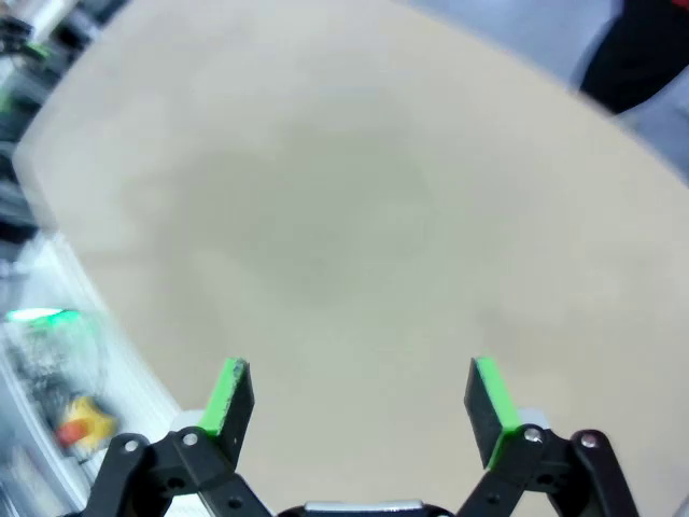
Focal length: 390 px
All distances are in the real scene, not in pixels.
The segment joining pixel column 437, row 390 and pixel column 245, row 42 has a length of 0.531 m.
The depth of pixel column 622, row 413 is 0.299 m.
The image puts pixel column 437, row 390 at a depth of 0.356 m.
